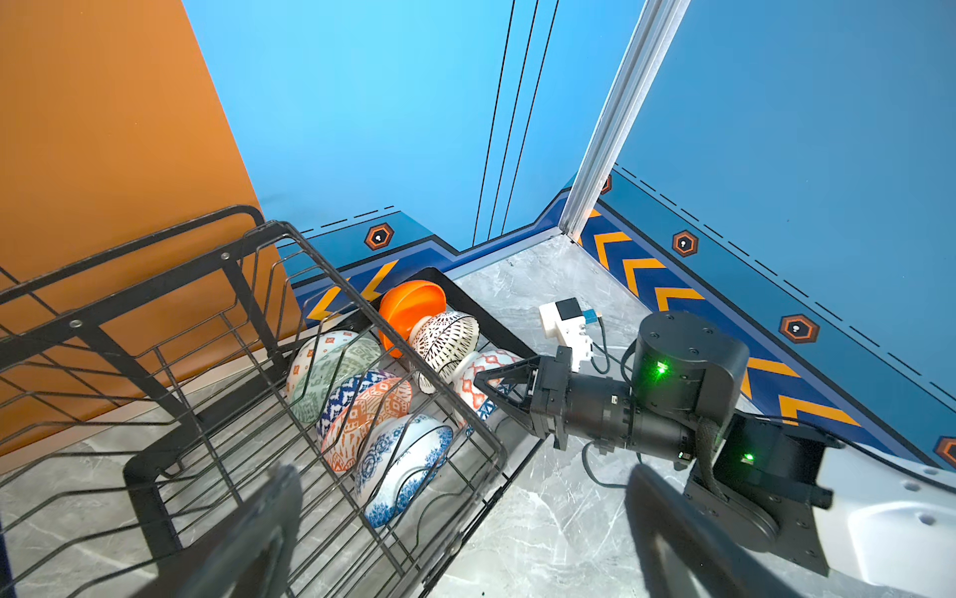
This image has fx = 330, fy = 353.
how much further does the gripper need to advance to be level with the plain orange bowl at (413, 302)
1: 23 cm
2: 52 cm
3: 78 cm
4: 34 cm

4

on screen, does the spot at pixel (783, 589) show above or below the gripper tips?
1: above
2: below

2

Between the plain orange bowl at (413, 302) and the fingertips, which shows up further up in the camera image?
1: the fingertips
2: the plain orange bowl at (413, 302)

2

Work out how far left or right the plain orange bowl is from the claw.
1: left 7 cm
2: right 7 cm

1

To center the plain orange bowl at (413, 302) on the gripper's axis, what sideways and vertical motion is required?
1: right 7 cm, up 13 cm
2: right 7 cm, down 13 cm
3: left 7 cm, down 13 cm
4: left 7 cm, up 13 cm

3

